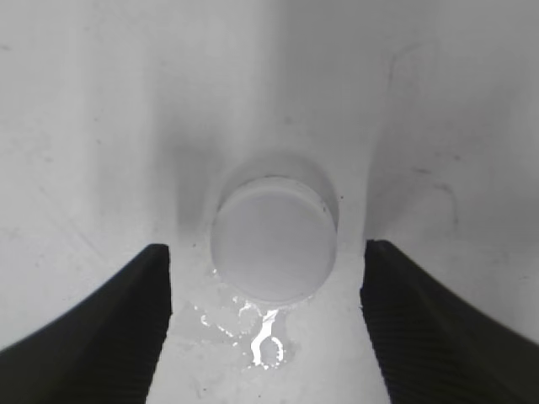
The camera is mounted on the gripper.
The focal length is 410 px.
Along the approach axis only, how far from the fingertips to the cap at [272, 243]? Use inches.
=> 0.4
